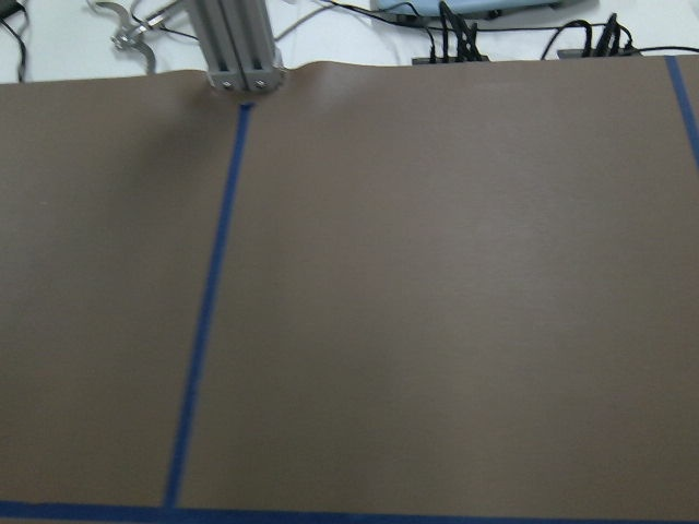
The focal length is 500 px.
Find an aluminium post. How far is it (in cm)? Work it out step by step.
Pixel: (235, 43)
Edge pixels: (202, 52), (272, 34)
Apparent size = √((272 - 202)² + (52 - 34)²) = 72 px
Real size ≈ 6.6 cm
Depth = focal length × real size / apparent size = 500 × 6.6 / 72 = 45.8 cm
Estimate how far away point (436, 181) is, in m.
0.432
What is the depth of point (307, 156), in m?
0.454
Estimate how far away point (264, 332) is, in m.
0.383
